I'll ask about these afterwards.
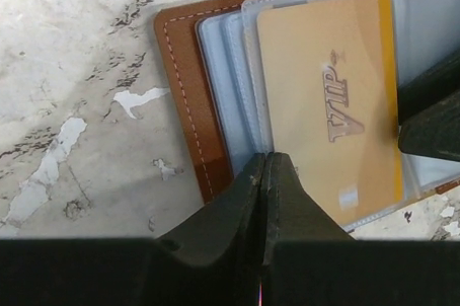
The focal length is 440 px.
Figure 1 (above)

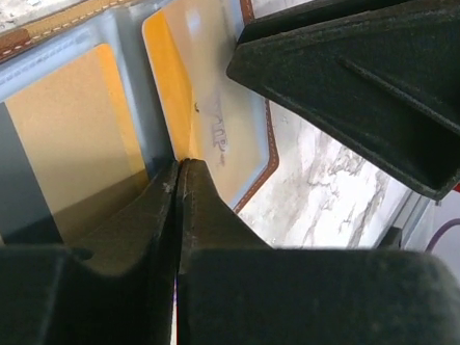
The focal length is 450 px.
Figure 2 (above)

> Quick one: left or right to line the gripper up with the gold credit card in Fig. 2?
Left
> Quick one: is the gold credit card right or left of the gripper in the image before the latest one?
Right
